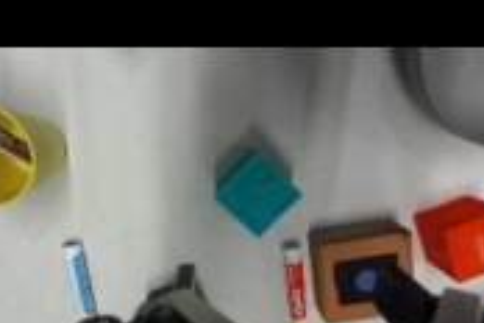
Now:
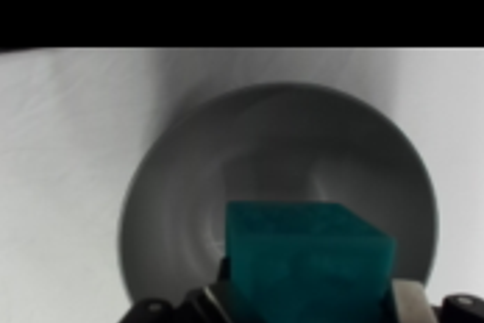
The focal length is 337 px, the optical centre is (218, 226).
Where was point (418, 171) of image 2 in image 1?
out of view
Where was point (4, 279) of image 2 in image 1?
[258, 69]
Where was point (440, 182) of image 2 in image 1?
out of view
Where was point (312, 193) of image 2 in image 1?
out of view
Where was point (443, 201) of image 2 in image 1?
out of view
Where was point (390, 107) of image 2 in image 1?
out of view
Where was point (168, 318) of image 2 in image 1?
on the gripper
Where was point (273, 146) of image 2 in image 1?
out of view
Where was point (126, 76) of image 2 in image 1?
out of view
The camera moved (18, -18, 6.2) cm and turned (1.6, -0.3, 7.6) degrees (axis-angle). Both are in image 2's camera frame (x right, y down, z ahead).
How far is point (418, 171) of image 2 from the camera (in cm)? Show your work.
In image 1: out of view, so can't triangulate
Depth by eye ≈ 17.6 cm
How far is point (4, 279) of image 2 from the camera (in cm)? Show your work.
In image 1: (258, 69)
Lens distortion: small
Corrected for the turn = (258, 69) rotated by (-1.6, 0.3, -7.6) degrees = (239, 76)
Shift in x = 239 - 4 = 235 px
Pixels from centre = 239 - 218 = 21 px
Depth = (focal length * move right - pixels from centre * move ahead) / shift = (337 * 18 - 21 * 6.2) / 235 = (6066 - 130.2) / 235 = 5935.8 / 235 = 25.3 cm
